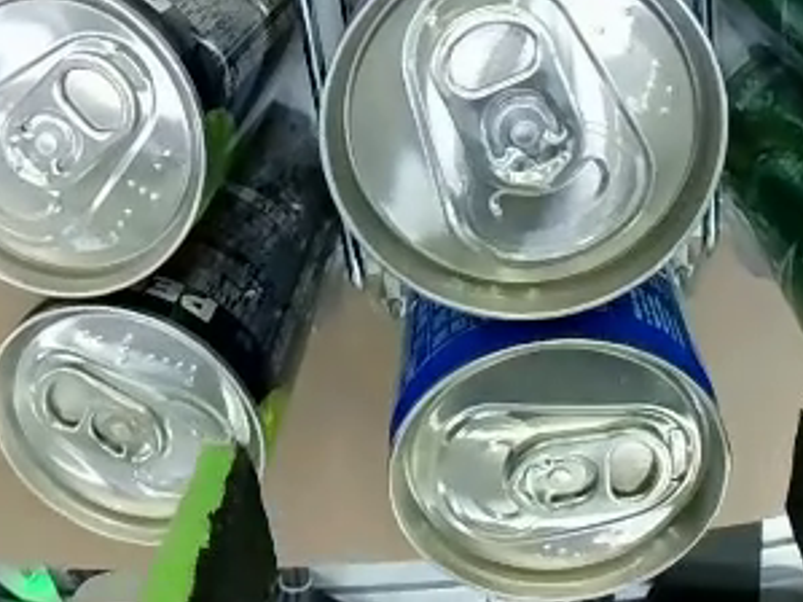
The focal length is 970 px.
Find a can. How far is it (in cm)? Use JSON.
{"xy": [557, 460], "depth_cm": 14.2}
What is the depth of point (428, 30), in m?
0.12
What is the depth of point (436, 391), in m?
0.14
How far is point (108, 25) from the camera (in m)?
0.14
